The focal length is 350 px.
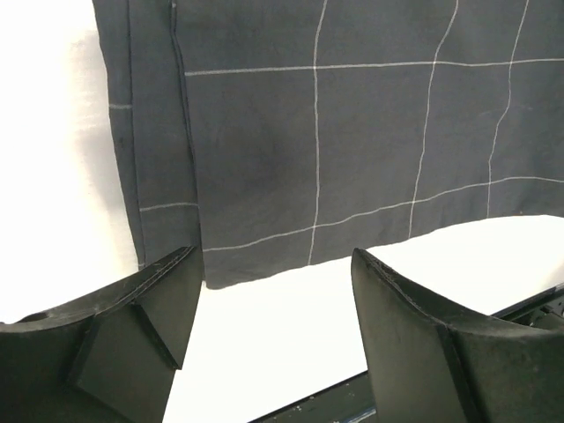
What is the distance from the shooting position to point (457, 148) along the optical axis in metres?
0.260

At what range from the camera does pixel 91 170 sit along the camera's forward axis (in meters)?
0.170

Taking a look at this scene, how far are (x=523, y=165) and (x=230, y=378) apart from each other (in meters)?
0.311

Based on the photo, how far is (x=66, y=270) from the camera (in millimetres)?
185

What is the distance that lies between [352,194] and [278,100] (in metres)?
0.082

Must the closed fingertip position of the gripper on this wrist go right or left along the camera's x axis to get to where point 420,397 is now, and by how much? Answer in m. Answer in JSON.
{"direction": "right", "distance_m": 0.032}

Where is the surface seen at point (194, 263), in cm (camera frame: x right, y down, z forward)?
(-3.6, 1.9, 13.7)

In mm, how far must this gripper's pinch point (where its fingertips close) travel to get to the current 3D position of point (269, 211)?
58

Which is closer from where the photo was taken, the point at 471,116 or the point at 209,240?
the point at 209,240

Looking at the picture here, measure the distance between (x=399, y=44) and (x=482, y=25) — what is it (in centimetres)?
6.8

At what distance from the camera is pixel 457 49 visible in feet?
0.722

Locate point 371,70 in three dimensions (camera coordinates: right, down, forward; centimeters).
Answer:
(5.0, -8.4, 19.9)

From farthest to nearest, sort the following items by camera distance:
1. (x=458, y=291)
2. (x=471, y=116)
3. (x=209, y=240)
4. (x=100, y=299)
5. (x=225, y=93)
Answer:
(x=458, y=291) → (x=471, y=116) → (x=209, y=240) → (x=225, y=93) → (x=100, y=299)

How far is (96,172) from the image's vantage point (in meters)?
0.172

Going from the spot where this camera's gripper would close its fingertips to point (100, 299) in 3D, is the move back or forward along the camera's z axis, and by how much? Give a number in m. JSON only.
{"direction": "back", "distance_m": 0.063}

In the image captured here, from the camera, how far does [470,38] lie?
0.220 metres

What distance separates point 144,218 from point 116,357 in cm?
10.9

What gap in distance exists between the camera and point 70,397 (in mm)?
65

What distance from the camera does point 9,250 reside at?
17.0 cm

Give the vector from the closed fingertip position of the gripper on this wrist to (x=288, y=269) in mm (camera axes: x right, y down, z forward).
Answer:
(6, 21, 86)

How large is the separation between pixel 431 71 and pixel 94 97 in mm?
195

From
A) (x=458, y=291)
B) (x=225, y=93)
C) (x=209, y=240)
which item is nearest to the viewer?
(x=225, y=93)

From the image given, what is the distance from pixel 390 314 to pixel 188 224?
0.129 metres

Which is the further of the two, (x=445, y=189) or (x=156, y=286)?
(x=445, y=189)

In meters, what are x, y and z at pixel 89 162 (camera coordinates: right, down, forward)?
(-0.097, -0.026, 0.168)

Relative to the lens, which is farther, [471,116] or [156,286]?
[471,116]

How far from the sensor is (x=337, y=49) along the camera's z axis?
0.605 feet
